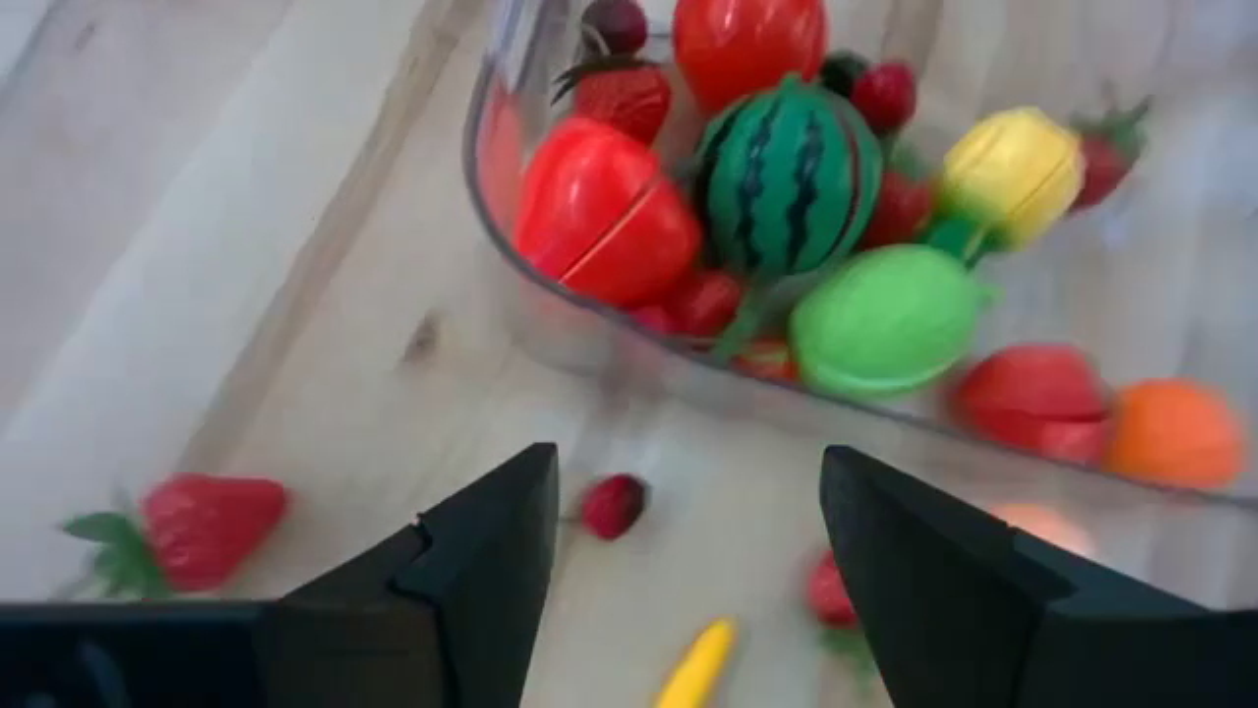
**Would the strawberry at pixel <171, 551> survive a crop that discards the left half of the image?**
no

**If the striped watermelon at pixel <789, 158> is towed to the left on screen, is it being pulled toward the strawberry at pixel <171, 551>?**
yes

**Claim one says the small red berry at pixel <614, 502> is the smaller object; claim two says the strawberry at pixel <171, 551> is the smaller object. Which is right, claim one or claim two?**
claim one

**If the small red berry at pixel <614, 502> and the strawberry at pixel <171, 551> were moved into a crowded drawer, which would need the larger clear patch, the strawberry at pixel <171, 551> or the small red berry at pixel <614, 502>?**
the strawberry

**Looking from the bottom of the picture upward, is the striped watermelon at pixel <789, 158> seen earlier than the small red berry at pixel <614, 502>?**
no

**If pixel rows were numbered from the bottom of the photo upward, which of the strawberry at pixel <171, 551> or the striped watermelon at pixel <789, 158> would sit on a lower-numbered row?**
the strawberry

